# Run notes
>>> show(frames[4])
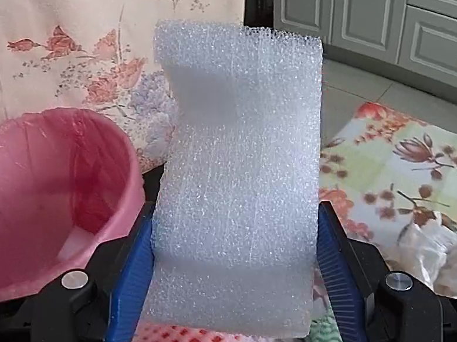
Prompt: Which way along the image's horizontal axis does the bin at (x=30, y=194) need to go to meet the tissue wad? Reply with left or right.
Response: right

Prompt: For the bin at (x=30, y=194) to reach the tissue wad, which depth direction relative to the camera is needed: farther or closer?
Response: closer

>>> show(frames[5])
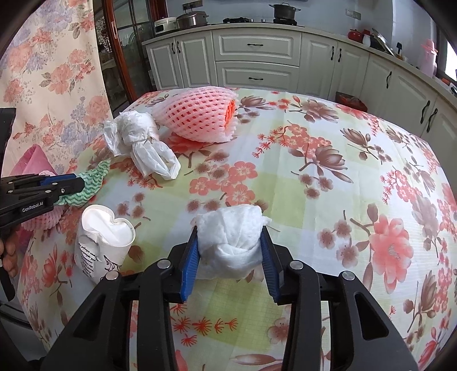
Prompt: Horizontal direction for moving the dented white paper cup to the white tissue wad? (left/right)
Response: right

